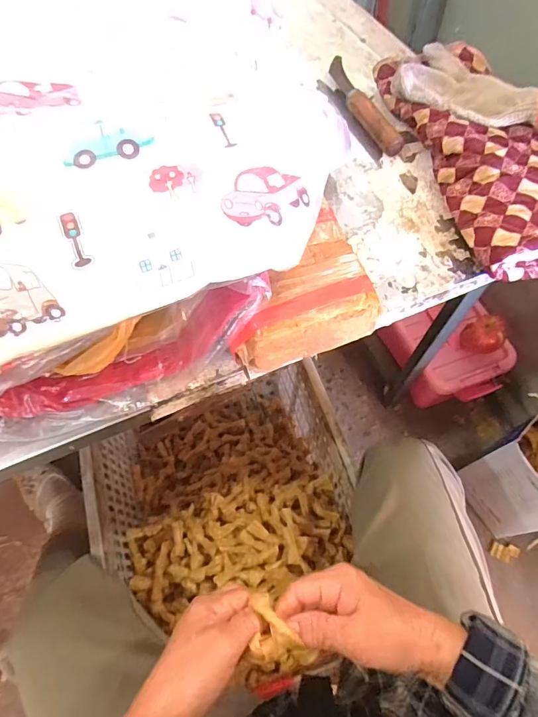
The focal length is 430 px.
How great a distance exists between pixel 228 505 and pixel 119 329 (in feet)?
1.308

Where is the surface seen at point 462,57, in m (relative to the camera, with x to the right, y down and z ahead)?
(0.242, -0.376, 0.542)

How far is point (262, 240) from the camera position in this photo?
0.999 feet

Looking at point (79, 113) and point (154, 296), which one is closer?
point (154, 296)

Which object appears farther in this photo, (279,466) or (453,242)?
(279,466)

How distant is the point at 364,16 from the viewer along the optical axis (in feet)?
2.140

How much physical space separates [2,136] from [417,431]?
2.946 ft

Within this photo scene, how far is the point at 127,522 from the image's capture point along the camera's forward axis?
2.271 feet

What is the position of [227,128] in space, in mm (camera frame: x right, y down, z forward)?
(-32, -175, 330)

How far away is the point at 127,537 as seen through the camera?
661 millimetres

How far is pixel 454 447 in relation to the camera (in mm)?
922

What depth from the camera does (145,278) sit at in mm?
287

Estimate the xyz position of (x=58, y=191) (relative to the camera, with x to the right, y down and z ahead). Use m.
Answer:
(-0.142, -0.112, 0.292)

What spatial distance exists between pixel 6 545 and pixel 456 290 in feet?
2.920

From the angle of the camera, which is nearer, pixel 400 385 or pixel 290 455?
pixel 290 455

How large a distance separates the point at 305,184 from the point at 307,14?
19.28 inches

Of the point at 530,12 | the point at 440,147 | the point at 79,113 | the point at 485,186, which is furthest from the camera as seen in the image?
the point at 530,12

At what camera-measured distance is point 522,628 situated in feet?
2.570

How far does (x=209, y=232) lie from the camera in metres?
0.294

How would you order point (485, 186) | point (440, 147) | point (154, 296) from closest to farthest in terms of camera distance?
point (154, 296)
point (485, 186)
point (440, 147)

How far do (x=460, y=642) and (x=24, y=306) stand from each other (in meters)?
0.368

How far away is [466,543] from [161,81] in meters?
0.548

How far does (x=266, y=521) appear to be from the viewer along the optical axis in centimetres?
63.3
